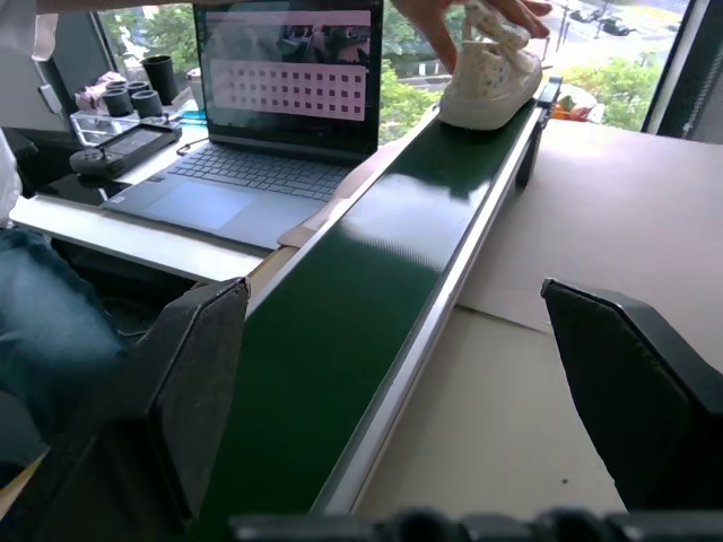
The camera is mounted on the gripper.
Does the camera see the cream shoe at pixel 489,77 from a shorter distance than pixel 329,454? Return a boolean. false
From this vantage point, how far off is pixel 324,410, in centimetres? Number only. 17.6
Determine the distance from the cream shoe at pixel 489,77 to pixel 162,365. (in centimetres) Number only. 39.3
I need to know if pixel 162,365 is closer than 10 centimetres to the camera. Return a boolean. true
